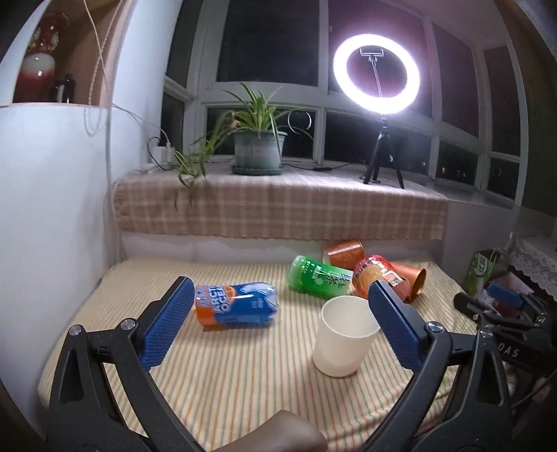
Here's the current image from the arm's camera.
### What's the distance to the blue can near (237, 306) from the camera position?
11.0in.

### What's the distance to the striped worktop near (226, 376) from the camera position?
8.2in.

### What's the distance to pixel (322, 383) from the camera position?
8.1in.

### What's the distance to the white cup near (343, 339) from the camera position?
7.3in.

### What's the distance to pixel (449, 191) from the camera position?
43.6in.

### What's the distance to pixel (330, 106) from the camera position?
40.8in.

